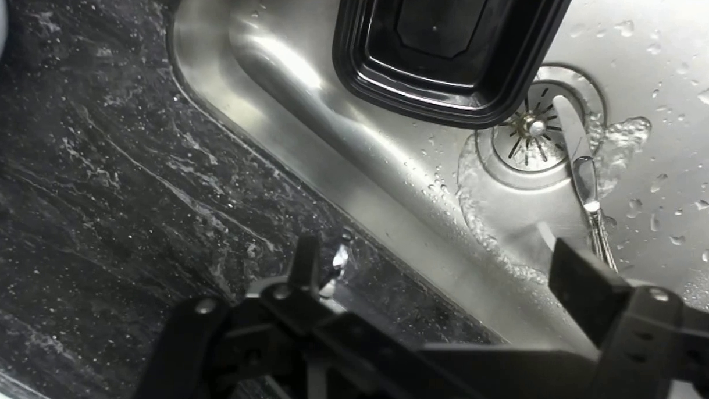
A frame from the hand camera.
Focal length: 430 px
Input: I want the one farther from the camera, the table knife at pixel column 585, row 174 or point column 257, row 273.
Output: The table knife at pixel column 585, row 174
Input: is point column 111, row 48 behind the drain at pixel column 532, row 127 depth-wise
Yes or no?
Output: No
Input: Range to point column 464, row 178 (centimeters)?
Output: 40.6 cm
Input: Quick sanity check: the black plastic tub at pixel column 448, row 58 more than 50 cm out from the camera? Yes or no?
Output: No
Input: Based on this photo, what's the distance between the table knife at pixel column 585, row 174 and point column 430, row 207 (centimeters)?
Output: 14.9 cm
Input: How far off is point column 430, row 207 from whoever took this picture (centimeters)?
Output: 40.6 cm
